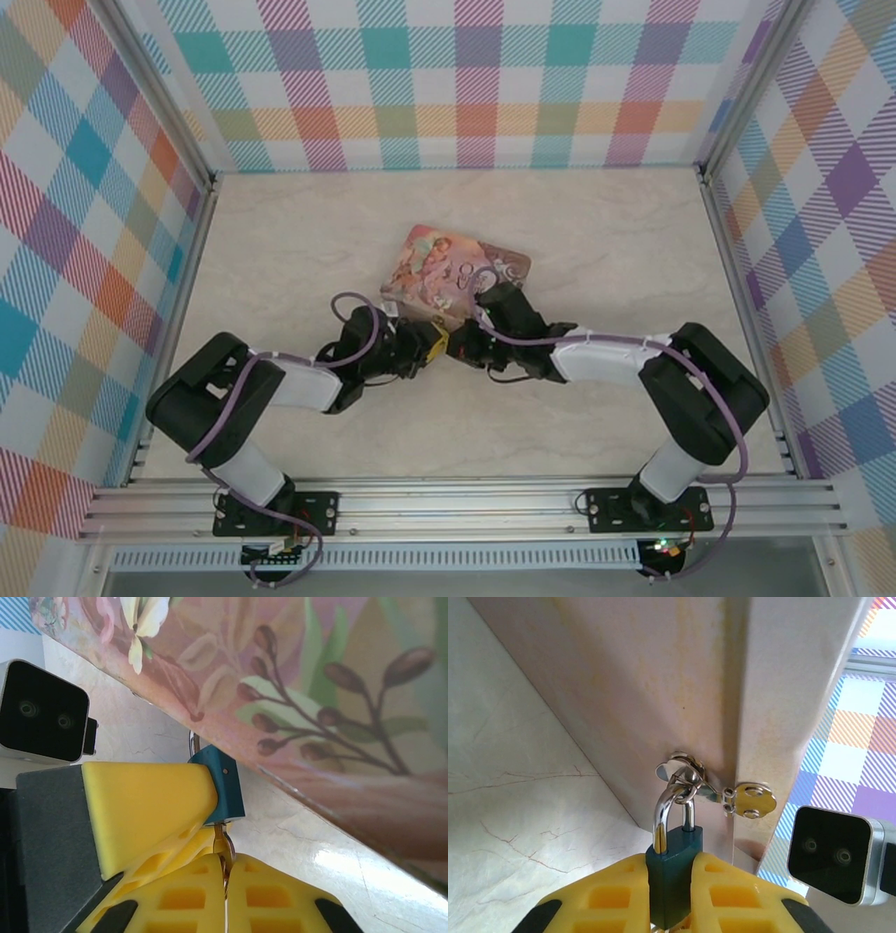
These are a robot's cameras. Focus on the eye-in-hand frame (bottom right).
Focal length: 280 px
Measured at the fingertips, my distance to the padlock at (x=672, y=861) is 1.4 cm.
